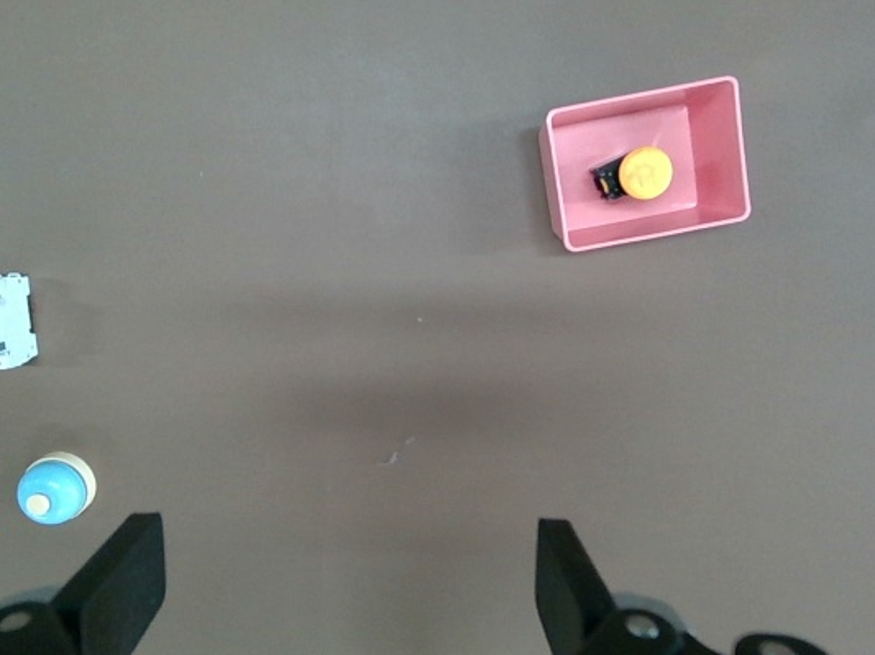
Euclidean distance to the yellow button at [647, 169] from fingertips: 39.4cm
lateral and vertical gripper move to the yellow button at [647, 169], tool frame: 19.8cm to the right, then 12.2cm up
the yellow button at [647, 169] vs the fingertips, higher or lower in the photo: higher
